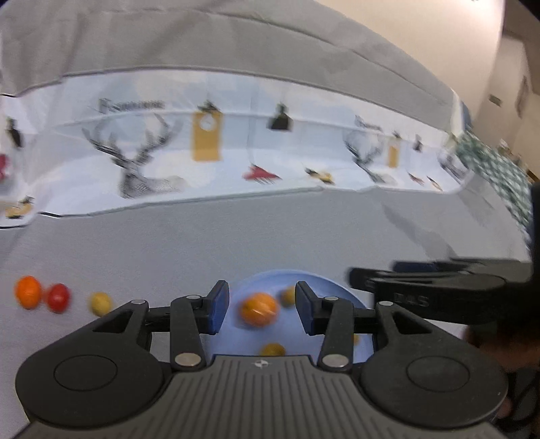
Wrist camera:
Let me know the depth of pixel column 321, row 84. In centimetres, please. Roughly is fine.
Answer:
53 cm
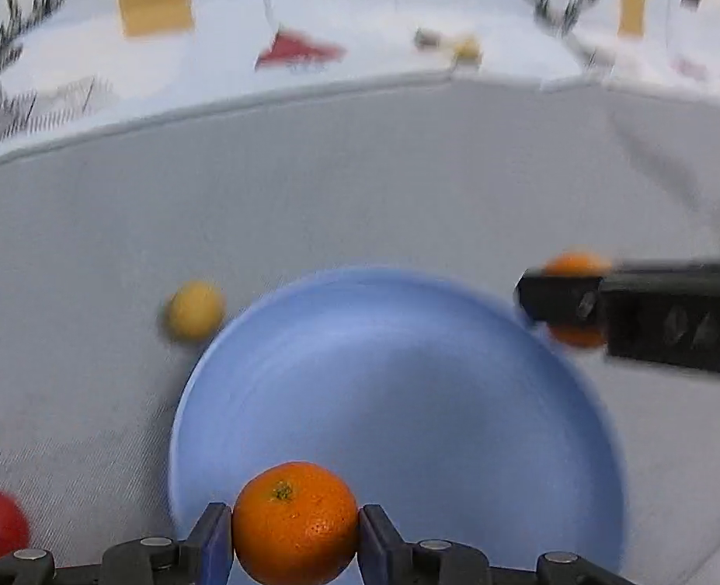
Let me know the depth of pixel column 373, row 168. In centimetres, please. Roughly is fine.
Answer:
37 cm
